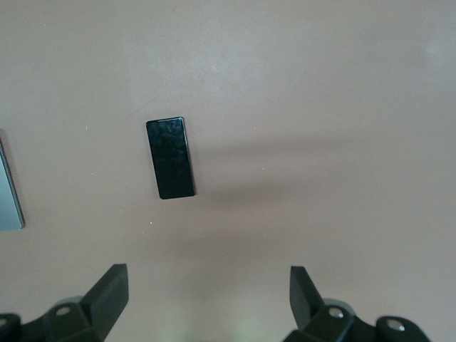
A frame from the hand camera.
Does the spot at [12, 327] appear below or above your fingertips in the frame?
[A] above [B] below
B
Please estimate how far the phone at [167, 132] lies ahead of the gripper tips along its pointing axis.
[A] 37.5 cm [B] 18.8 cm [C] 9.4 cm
A
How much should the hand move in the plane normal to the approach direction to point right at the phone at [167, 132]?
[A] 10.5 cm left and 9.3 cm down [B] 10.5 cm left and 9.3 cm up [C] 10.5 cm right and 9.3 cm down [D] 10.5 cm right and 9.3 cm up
B
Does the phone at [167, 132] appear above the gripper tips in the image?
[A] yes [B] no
A
